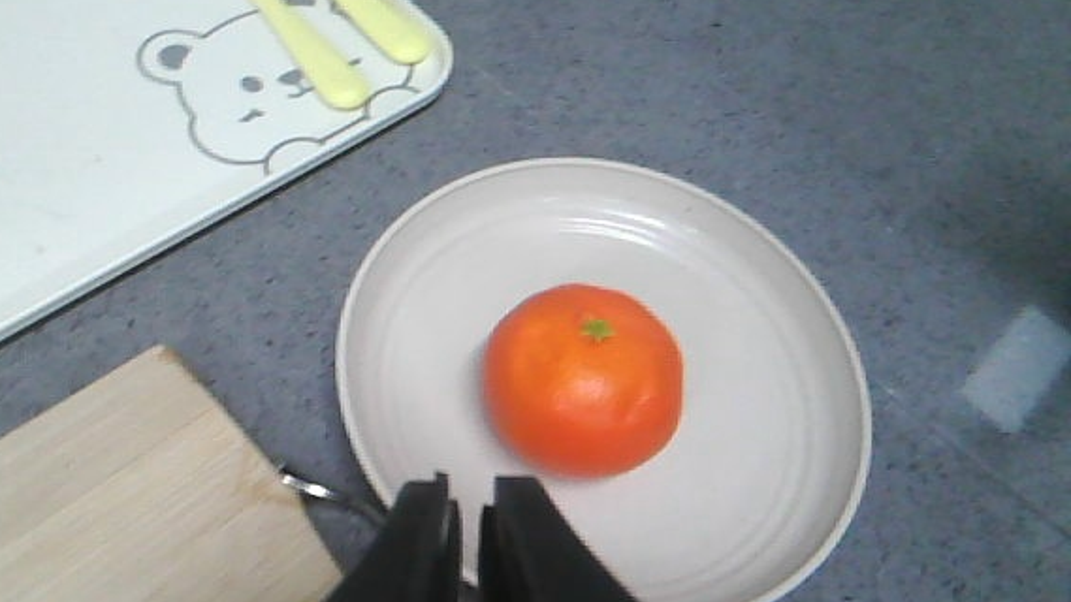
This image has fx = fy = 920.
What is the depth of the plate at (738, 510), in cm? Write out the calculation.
Real size ≈ 20.0 cm
Opposite edges: (342, 319), (868, 451)
Apparent size = sqrt((868 - 342)^2 + (451 - 319)^2) = 542 px
Distance from the camera = focal length * real size / apparent size = 920 * 20.0 / 542 = 33.9 cm
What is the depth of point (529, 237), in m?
0.398
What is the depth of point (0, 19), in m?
0.428
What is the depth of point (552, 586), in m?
0.089
